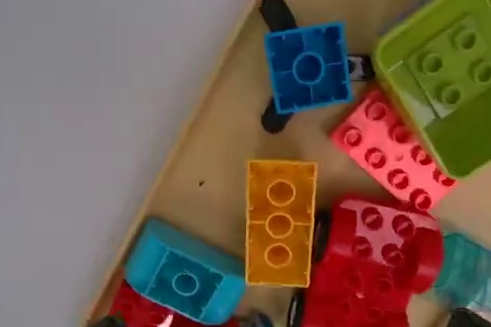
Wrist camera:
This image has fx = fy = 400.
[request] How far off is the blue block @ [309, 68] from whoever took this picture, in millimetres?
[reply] Approx. 169 mm.
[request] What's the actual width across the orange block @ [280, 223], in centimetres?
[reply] Approx. 3.3 cm.
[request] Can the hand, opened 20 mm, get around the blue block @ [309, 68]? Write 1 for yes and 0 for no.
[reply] 0
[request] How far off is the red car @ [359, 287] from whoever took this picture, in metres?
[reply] Approx. 0.203 m.
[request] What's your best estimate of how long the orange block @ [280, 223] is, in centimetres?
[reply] Approx. 6.4 cm.
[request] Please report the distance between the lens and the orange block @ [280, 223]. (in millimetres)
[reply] Approx. 195 mm.
